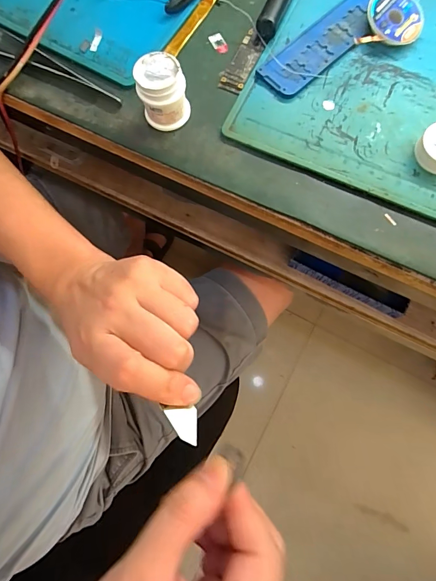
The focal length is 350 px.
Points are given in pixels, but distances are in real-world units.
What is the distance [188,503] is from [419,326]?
0.988ft

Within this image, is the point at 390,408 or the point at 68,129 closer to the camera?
the point at 68,129

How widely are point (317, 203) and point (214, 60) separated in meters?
0.148

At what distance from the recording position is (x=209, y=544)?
0.672 ft

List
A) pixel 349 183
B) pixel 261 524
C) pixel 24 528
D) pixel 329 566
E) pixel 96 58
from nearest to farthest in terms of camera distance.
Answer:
pixel 261 524, pixel 349 183, pixel 96 58, pixel 24 528, pixel 329 566

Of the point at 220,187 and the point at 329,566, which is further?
the point at 329,566

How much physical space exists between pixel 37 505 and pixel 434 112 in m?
0.453

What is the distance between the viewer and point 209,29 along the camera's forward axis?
278mm

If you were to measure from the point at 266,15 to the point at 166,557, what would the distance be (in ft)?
1.139

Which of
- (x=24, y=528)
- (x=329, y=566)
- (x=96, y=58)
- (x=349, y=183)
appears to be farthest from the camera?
(x=329, y=566)

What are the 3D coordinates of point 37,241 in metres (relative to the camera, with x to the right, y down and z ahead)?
(-0.129, -0.036, 0.253)

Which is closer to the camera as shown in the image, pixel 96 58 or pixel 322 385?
pixel 96 58

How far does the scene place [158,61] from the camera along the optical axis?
9.01 inches

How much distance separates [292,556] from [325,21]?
3.465 ft

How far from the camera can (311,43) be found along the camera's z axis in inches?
10.26

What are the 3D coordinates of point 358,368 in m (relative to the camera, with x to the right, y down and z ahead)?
(0.378, 0.205, 0.918)

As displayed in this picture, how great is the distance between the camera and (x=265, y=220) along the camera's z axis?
0.259 metres

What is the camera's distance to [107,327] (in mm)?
197

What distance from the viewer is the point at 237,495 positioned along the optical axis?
7.01 inches

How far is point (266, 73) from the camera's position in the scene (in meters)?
0.259

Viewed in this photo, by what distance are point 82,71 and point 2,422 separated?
0.276 meters

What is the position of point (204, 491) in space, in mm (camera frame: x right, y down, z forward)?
(-6, 99, 176)

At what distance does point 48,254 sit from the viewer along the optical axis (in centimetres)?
25.4
